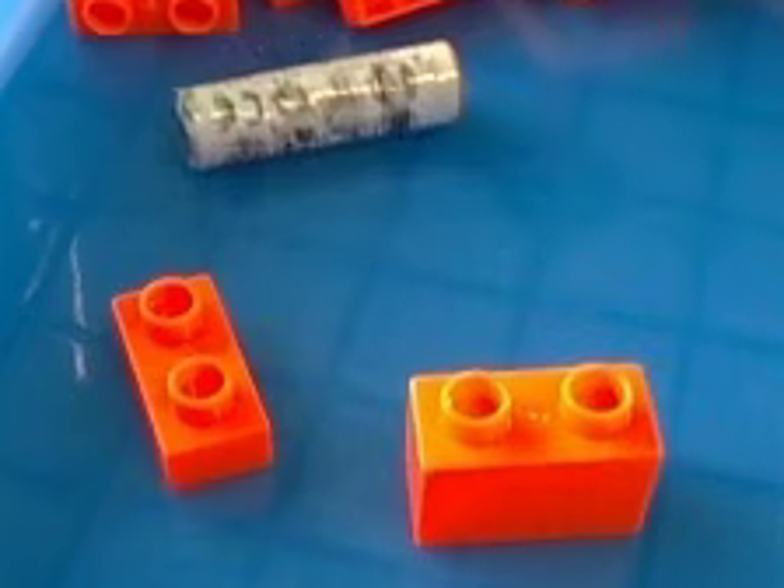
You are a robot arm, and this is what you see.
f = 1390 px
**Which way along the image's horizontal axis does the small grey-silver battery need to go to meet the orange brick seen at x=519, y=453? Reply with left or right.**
right

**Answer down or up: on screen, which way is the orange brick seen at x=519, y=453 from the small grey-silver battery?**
down

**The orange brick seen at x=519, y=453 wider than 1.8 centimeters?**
yes

